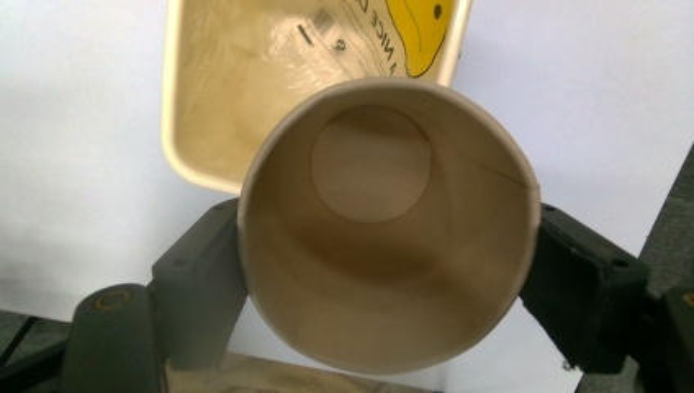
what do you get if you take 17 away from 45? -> 45 minus 17 is 28.
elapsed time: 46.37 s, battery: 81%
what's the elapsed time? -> 46.37 s
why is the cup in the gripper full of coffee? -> it isn't full of coffee, the cup looks empty.
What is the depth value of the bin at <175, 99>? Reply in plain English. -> Estimated at 195 millimetres.
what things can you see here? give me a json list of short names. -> ["paper cup", "cream plastic bin", "clear wrapper with printing", "yellow item", "black gripper jaws", "white table surface"]
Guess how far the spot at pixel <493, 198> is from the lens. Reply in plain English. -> The depth is 89 millimetres.
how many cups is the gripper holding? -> the gripper is holding one cup.
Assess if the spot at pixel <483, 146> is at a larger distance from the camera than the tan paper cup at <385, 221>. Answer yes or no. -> No
